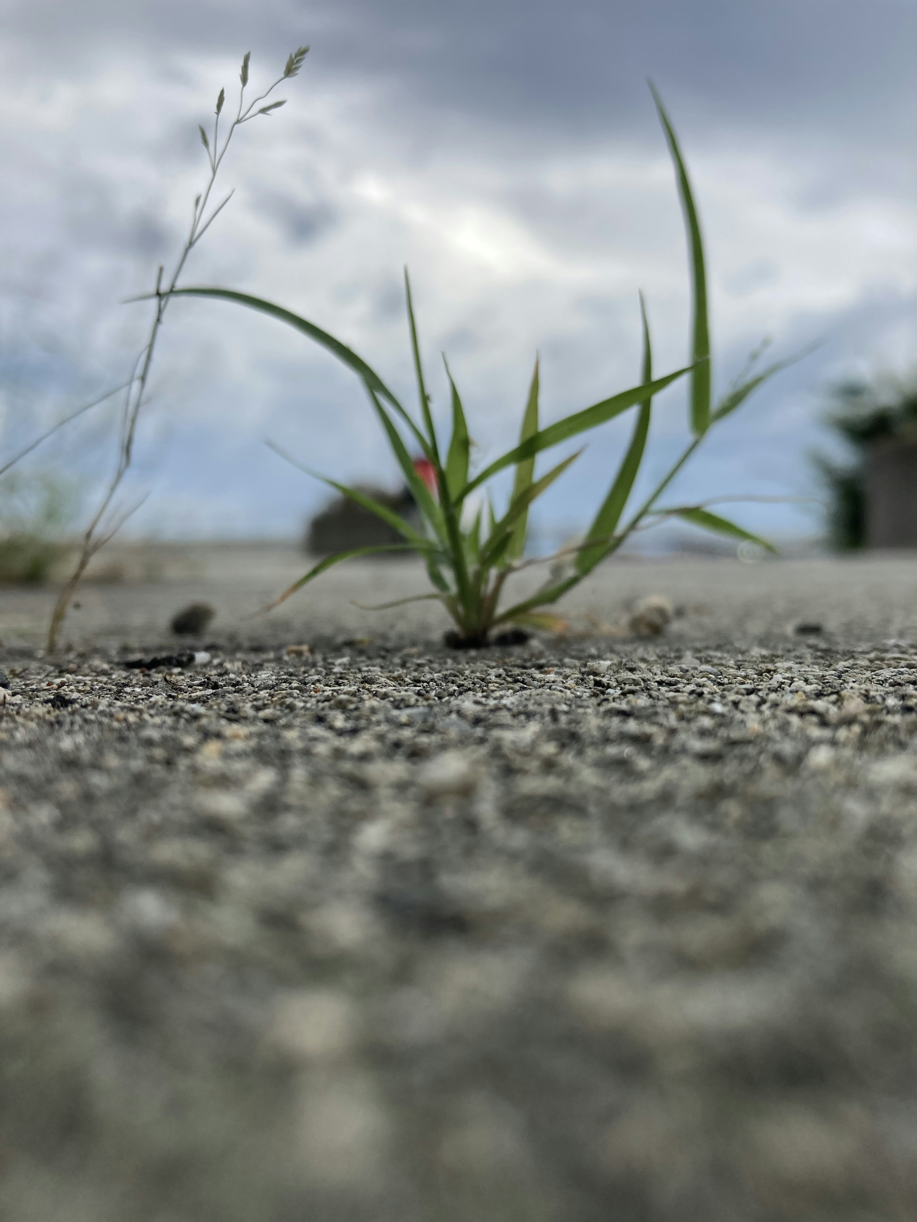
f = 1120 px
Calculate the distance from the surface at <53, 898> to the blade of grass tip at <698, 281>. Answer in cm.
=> approx. 14.6 cm
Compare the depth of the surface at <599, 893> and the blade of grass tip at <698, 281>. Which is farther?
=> the blade of grass tip at <698, 281>
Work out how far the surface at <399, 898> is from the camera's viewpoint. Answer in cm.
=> approx. 13.6 cm
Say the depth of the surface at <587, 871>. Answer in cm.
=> approx. 13.8 cm
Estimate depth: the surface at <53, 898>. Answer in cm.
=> approx. 13.7 cm
